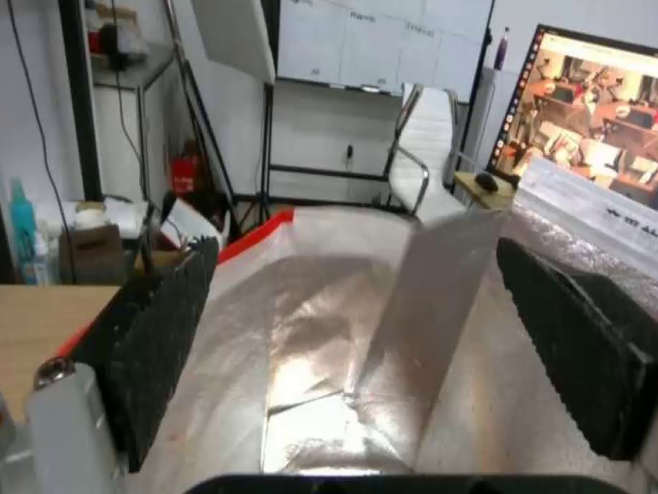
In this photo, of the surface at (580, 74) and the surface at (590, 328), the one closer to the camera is the surface at (590, 328).
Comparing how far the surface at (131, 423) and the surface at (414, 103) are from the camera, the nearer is the surface at (131, 423).
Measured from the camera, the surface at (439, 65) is 110.4 inches away.
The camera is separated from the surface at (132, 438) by 3.0 inches.
